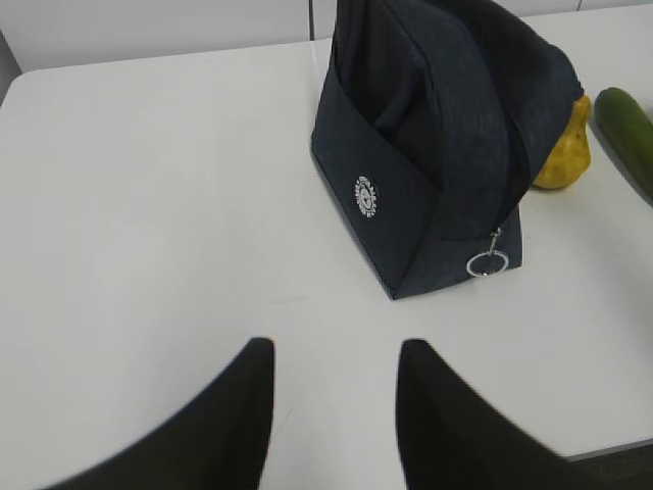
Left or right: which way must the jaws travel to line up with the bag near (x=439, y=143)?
I'm going with right.

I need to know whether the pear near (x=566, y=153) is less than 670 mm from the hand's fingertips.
yes

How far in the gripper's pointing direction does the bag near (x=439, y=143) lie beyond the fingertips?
177 mm from the fingertips.

